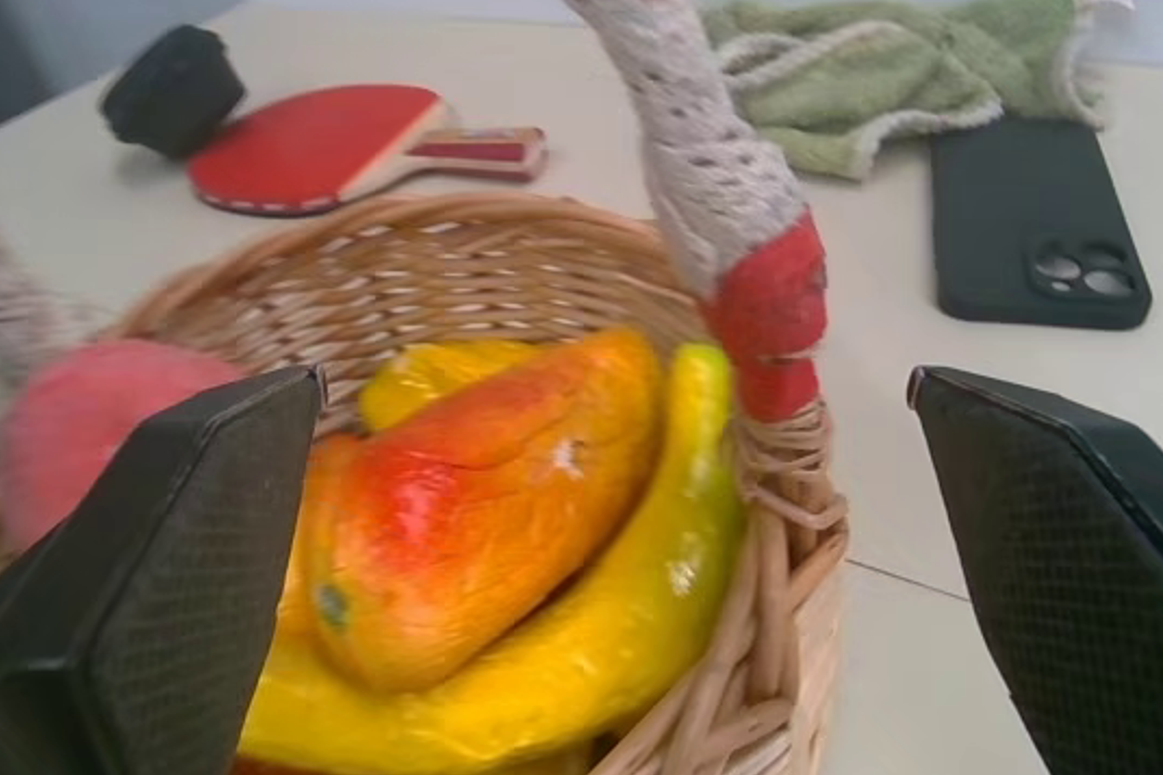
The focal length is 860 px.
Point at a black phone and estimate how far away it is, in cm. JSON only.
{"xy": [1033, 242], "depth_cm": 33.4}
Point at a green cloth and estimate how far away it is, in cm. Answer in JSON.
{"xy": [895, 72], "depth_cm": 41.5}
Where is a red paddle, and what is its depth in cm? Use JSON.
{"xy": [354, 150], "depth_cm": 48.7}
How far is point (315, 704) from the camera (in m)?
0.162
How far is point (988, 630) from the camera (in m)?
0.086
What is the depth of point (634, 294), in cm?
26.3
